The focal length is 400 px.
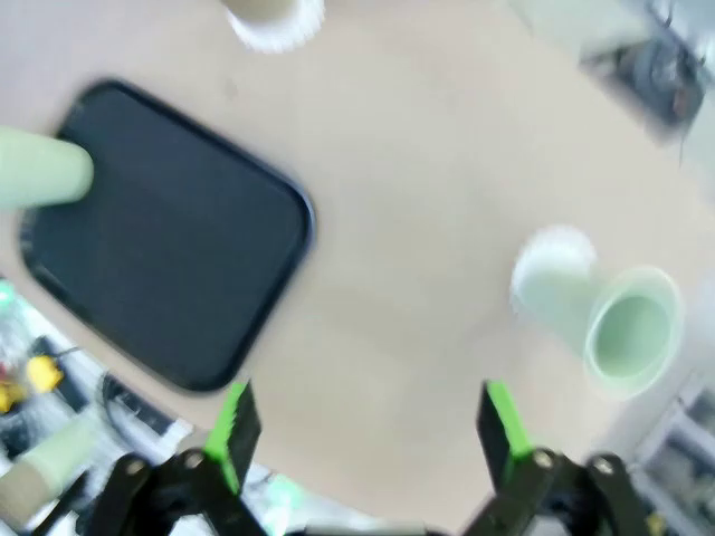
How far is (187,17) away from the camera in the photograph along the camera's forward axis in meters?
0.339

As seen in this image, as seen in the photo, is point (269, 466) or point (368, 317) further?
point (269, 466)

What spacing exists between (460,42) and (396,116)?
105mm

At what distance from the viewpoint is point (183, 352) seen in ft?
1.329

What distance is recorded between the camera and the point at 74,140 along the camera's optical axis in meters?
0.361

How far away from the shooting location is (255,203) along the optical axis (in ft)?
1.226

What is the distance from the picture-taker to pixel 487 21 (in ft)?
1.110

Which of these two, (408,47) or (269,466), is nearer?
(408,47)

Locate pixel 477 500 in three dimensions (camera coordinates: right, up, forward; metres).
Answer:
(0.149, -0.276, 0.441)

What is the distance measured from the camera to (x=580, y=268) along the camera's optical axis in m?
0.383

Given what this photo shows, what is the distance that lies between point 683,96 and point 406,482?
1.905 ft

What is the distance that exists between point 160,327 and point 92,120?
0.249 metres

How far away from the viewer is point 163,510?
0.095m

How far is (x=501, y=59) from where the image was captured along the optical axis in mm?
346

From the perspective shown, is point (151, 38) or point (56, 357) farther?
point (56, 357)

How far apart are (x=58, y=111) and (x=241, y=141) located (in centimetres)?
25.4

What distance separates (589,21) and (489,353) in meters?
0.389

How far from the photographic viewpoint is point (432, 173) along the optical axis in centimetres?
36.9

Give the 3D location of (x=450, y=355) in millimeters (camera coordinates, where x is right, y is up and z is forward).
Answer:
(94, -77, 403)

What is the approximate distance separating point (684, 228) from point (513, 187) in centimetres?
24.3

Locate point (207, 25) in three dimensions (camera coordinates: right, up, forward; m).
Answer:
(-0.158, 0.266, 0.341)
